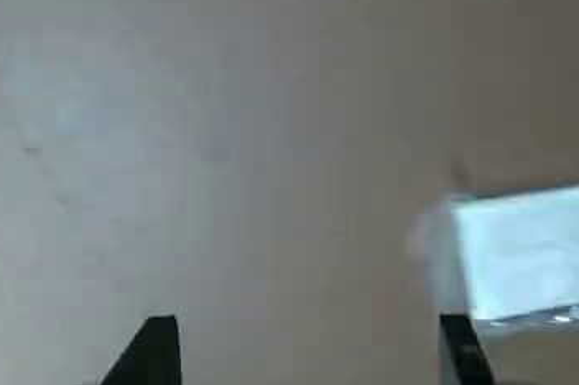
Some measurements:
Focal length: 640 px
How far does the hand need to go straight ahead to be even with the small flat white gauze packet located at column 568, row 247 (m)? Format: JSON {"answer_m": 0.13}
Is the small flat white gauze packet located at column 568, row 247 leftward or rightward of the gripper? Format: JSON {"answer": "right"}
